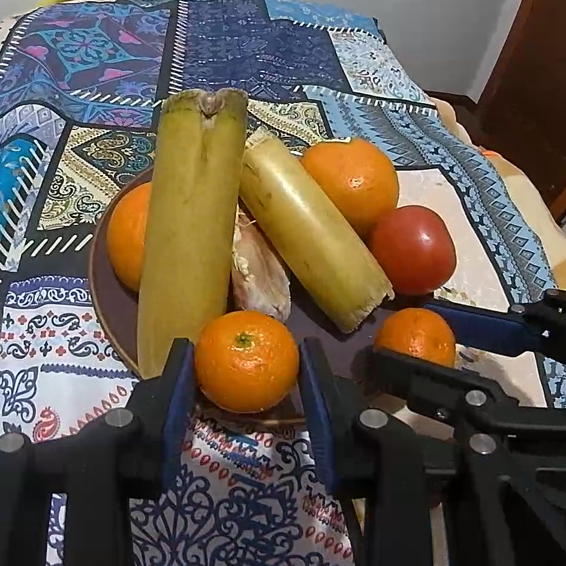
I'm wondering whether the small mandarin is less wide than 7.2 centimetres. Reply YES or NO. YES
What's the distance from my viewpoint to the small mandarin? Roughly 10.3 centimetres
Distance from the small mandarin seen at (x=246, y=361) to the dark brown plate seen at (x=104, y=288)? Roughly 9.8 centimetres
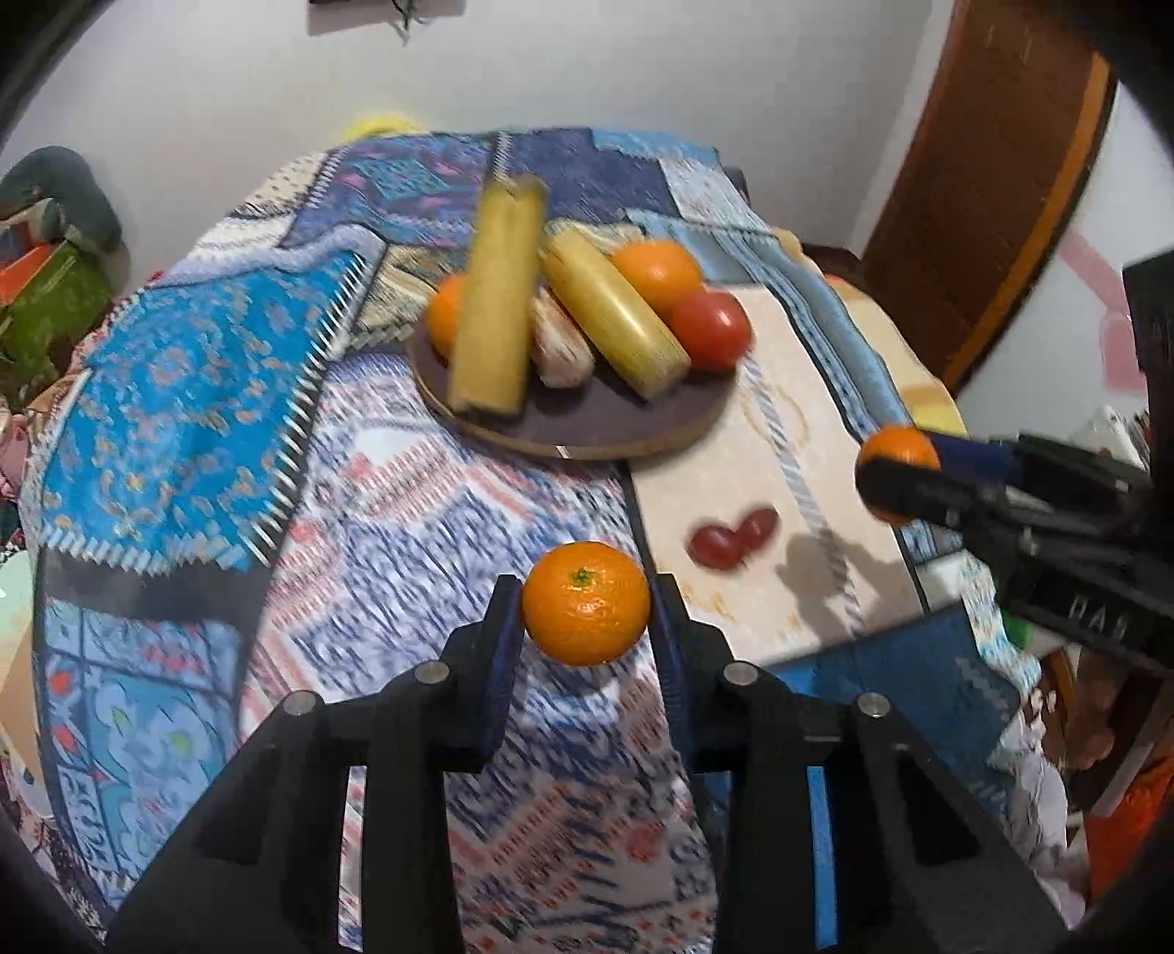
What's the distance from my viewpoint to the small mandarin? Roughly 10.5 centimetres
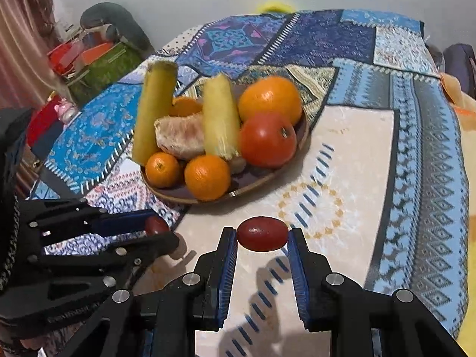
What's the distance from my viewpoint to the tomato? Roughly 17.8 centimetres
